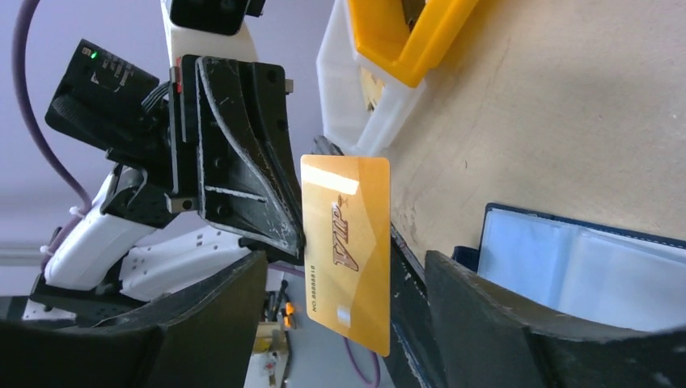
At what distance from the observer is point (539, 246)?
0.720 feet

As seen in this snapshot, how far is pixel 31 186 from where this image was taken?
0.608m

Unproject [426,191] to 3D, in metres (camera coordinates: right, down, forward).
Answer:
(0.078, -0.007, 0.356)

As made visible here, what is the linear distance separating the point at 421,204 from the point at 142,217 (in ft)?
0.897

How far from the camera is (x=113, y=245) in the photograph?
372 millimetres

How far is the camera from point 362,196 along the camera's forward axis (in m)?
0.147

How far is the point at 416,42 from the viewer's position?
0.298 metres

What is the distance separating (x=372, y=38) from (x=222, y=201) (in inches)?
8.51

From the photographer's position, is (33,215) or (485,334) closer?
(485,334)

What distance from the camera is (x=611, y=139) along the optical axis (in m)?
0.192

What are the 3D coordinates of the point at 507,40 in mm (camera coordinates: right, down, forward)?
(122, -123, 268)

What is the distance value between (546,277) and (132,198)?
0.328 meters

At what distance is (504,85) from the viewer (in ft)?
0.882

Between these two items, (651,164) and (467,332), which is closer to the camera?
(467,332)

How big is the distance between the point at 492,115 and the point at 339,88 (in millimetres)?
240

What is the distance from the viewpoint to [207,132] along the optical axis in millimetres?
210

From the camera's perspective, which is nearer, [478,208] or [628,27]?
[628,27]
